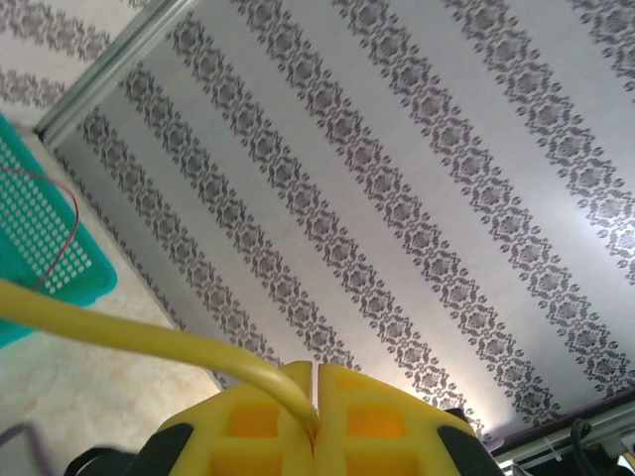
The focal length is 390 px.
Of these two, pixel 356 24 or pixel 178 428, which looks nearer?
pixel 178 428

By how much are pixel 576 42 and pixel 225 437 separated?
0.733 metres

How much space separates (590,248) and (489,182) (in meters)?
0.195

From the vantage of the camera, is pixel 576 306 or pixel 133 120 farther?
pixel 133 120

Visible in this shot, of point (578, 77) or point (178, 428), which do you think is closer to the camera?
point (178, 428)

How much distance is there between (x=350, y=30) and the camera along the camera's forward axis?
25.26 inches

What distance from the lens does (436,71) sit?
24.65 inches

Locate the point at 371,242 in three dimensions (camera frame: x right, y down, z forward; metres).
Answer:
(0.110, 0.002, 0.708)

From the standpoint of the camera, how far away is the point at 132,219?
804 millimetres

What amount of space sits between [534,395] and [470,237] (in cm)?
31.6

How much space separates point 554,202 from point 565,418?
1.285 feet

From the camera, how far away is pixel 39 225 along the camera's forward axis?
0.551 meters

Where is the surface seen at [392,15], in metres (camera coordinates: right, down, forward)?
(0.131, -0.364, 0.623)

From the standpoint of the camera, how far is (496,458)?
0.709 metres

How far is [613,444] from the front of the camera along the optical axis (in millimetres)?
654

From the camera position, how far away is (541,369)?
0.688m

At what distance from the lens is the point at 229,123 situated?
2.363ft
